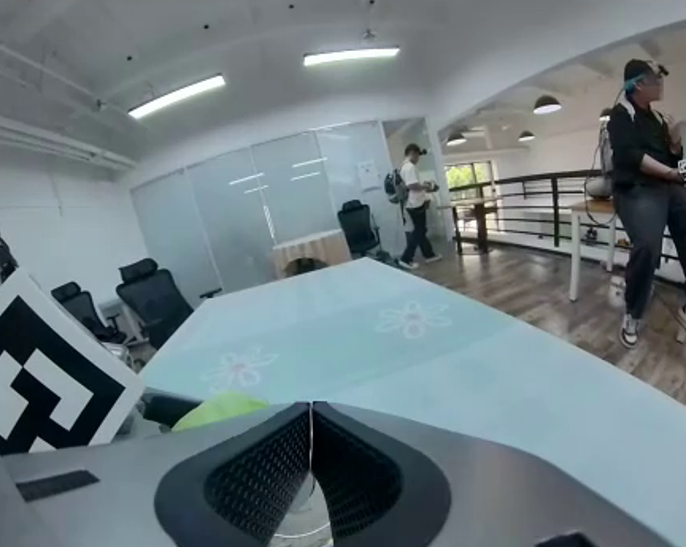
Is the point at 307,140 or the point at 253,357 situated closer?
the point at 253,357

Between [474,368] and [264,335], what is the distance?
1.466 ft

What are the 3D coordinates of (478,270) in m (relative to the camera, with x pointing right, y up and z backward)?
(1.567, 0.045, -2.609)

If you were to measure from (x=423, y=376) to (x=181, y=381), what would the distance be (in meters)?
0.454

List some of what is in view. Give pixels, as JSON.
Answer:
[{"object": "glass dish", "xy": [292, 527]}, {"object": "cabbage", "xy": [218, 411]}]

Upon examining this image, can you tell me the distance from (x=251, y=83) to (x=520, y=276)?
4189mm

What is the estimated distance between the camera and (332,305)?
648 mm

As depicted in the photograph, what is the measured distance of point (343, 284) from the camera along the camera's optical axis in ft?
2.620

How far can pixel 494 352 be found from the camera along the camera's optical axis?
1.053ft

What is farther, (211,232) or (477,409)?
(211,232)

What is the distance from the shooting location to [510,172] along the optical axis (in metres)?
4.857

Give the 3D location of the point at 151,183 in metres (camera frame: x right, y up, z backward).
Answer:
(-2.797, 1.387, -2.807)

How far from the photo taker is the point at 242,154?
120.16 inches

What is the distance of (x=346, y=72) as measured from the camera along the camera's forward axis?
3.073 m

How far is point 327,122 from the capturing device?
3232 mm

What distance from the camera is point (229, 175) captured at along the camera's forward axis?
10.076 feet

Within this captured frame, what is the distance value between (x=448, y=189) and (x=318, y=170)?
7.168 ft
